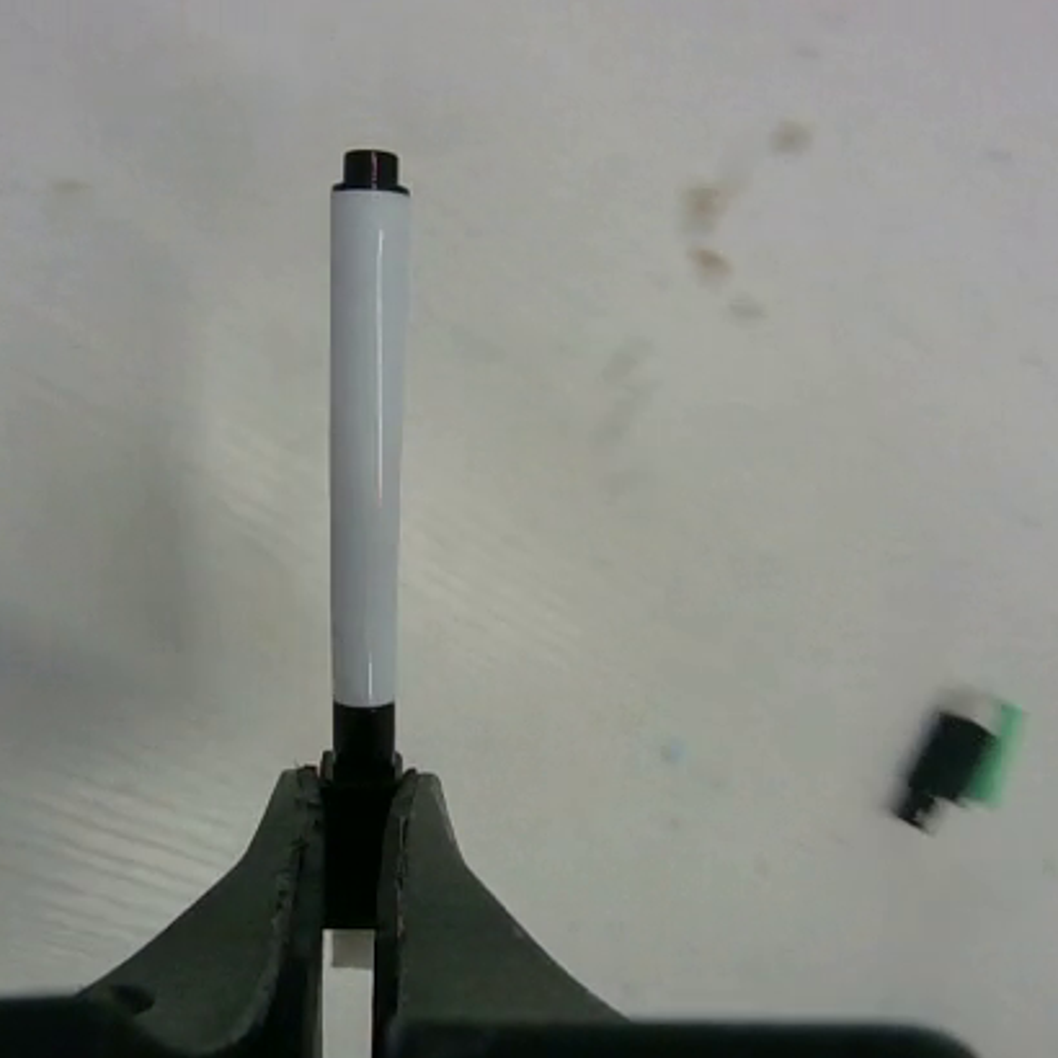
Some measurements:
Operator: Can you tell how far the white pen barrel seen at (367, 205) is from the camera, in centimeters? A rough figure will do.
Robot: 12
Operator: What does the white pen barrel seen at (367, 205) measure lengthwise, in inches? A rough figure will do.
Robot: 3
